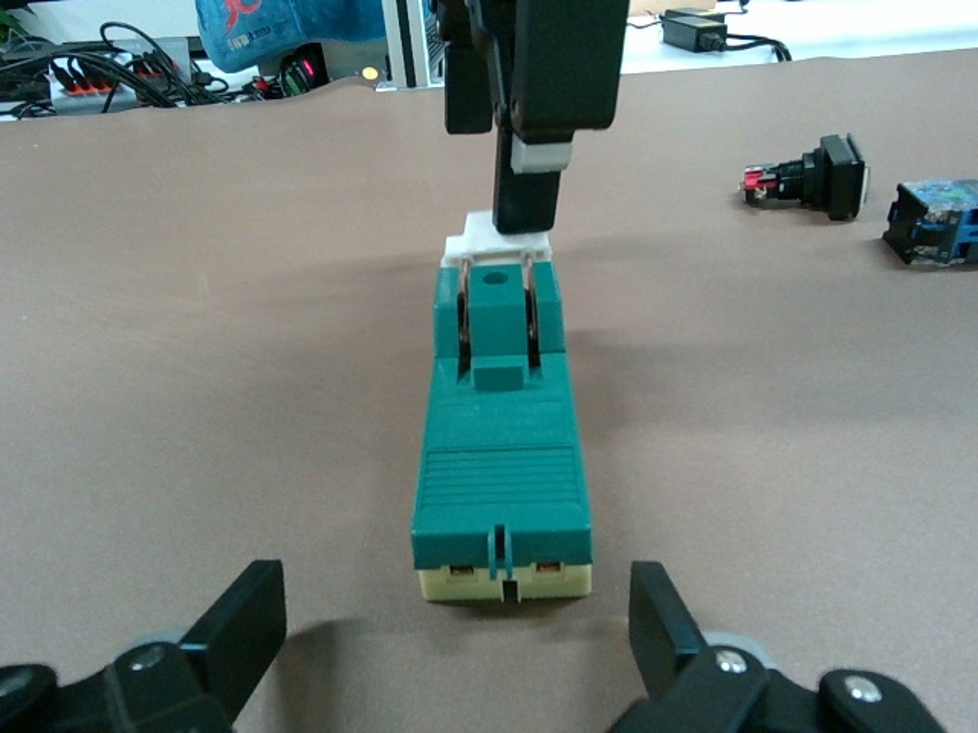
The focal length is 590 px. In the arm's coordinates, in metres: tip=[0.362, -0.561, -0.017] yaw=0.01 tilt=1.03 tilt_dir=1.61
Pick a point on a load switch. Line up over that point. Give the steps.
Load switch: at (503, 443)
Where the gripper would land: (456, 596)
Error right in the image ≈ 0.015 m
Error up in the image ≈ 0.021 m
Image right, in the arm's axes = (cos(yaw), sin(yaw)) = (cos(0.01), sin(0.01)) = (1.000, 0.010)
Image up, in the arm's axes = (-sin(yaw), cos(yaw)) = (-0.010, 1.000)
Move = error right · image right + error up · image up = 0.015 · (1.000, 0.010) + 0.021 · (-0.010, 1.000) = (0.015, 0.021) m
Target = tip + move = (0.362, -0.561) + (0.015, 0.021) = (0.377, -0.540) m
Length of the move = √(0.015² + 0.021²) = 0.026 m
Already lined up (within 0.02 m)? 0.026 ≥ 0.02, so no
